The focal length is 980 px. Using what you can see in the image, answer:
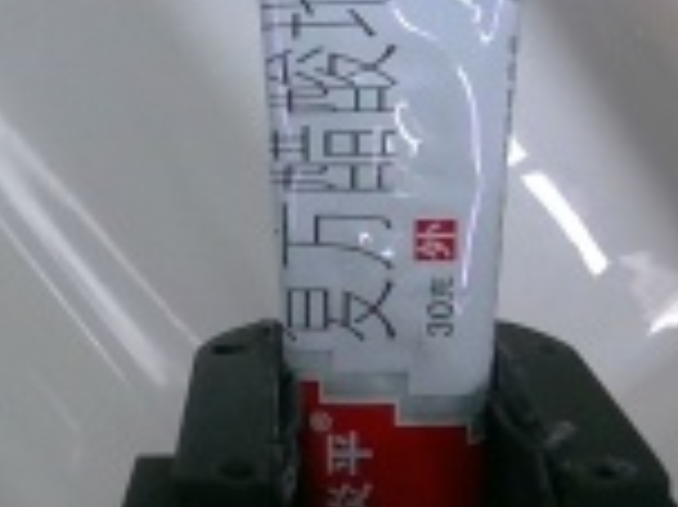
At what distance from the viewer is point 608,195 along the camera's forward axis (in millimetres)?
237

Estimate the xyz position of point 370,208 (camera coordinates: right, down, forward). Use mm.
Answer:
(3, -4, 86)

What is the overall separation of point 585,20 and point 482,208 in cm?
16.6

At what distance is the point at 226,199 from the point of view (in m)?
0.240

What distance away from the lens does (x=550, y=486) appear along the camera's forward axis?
0.254 ft

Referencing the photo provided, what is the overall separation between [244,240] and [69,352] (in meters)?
0.052

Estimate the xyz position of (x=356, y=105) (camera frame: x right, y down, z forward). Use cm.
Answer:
(0.1, -1.2, 8.4)

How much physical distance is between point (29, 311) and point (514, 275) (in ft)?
0.393

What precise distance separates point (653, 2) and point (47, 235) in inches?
6.07

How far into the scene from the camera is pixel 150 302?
0.788 ft

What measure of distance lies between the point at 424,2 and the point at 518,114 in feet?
0.527

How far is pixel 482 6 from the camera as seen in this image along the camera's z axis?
82 millimetres

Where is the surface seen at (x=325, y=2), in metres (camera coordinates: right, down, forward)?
(-0.001, -0.020, 0.082)

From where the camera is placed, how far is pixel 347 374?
90 millimetres

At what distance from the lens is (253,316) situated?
0.240m

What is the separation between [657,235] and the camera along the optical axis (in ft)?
0.777

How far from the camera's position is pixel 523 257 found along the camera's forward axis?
9.36 inches

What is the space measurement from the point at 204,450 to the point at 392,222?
0.026 meters
